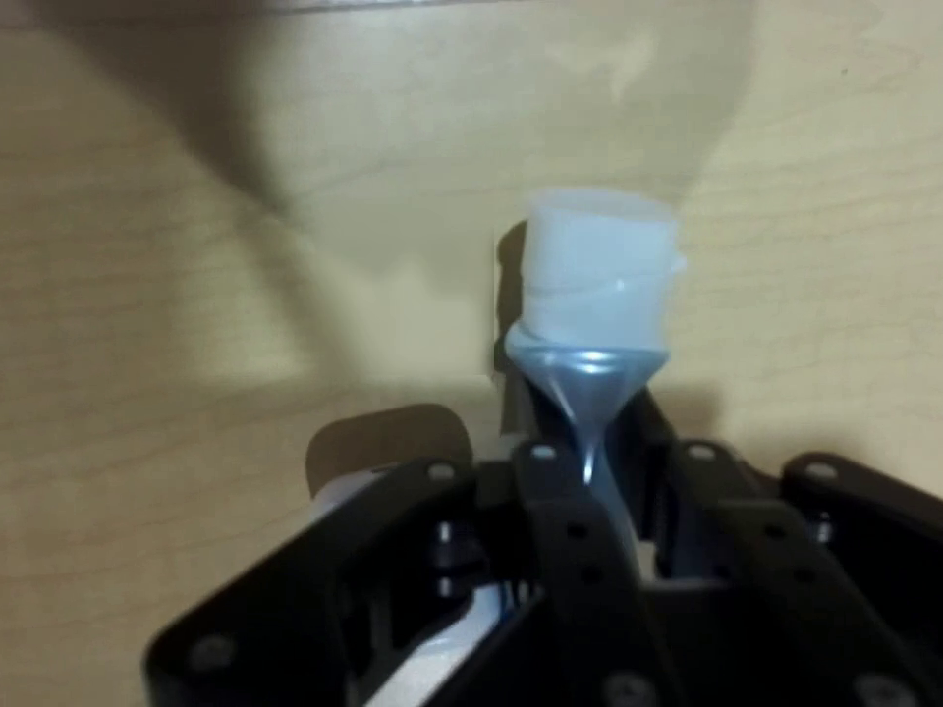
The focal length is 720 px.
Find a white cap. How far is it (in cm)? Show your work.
Pixel: (601, 261)
Opposite edges: (522, 264), (675, 272)
Span in the image = sqrt((675 - 522)^2 + (272 - 264)^2) = 153 px
Physical span: about 3.3 cm
Distance from the camera = focal length * physical span / span in the image = 720 * 3.3 / 153 = 15.5 cm
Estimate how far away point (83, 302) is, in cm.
16.6
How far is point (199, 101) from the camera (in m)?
0.158
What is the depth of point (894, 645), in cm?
7.6
